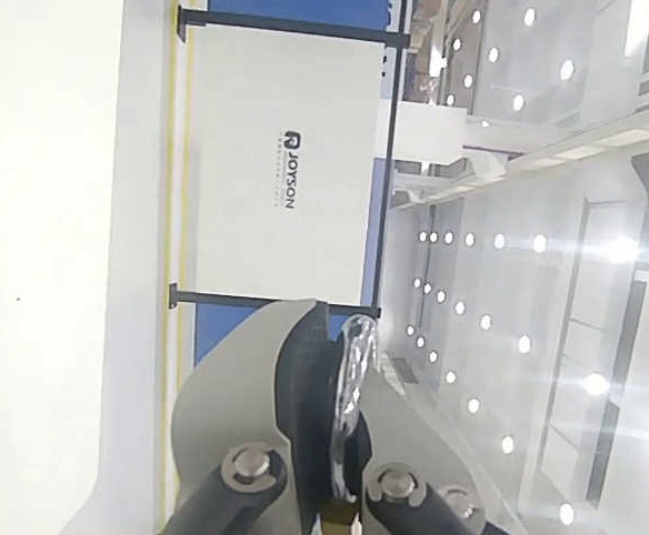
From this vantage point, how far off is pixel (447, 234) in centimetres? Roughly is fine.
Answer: 891
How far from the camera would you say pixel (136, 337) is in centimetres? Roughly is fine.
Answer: 261
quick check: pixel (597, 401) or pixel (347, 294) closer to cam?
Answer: pixel (347, 294)
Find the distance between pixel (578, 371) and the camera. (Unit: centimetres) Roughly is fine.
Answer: 563
